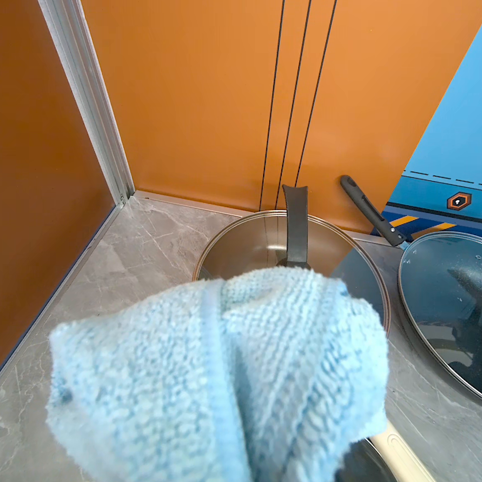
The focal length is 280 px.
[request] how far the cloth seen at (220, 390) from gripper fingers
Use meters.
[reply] Around 0.036 m
